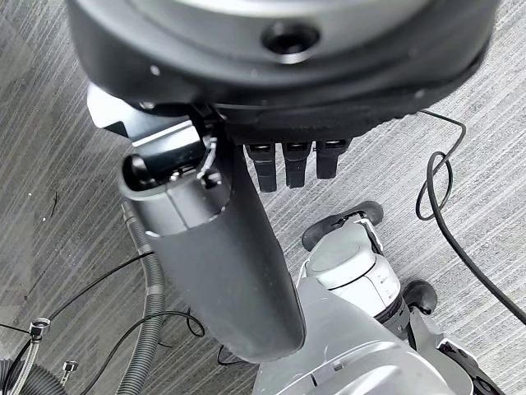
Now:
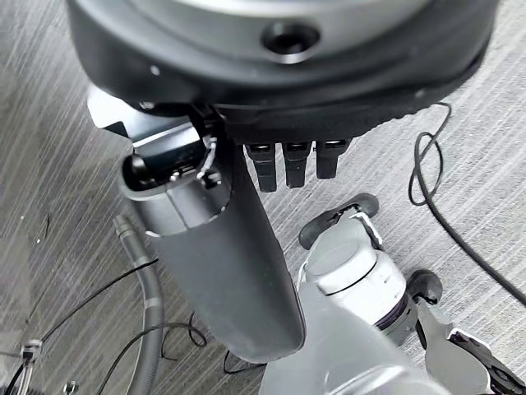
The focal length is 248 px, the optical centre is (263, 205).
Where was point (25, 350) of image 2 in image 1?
[33, 326]
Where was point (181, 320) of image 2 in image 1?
[179, 309]
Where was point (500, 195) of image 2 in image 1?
[503, 215]
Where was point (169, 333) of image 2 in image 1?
[167, 321]
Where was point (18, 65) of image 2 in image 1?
[38, 42]
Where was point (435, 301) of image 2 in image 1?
[428, 312]
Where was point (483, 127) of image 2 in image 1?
[493, 147]
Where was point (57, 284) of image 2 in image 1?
[59, 264]
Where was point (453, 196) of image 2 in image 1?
[456, 211]
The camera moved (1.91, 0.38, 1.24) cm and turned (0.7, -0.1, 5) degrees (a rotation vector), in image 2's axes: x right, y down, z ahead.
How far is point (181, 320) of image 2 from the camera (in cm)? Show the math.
Match in image 1: (179, 309)
Lens distortion: small
Without the rotation = (179, 309) rotated by (-0.7, 0.1, -5) degrees = (189, 319)
Parallax in x = 189 - 181 = 8 px, too small to triangulate
Depth ≈ 71.6 cm
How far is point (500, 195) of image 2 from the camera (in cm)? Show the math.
Match in image 1: (503, 215)
Lens distortion: small
Without the rotation = (503, 215) rotated by (-0.7, 0.1, -5) degrees = (504, 197)
Parallax in x = 504 - 500 = 4 px, too small to triangulate
Depth ≈ 52.3 cm
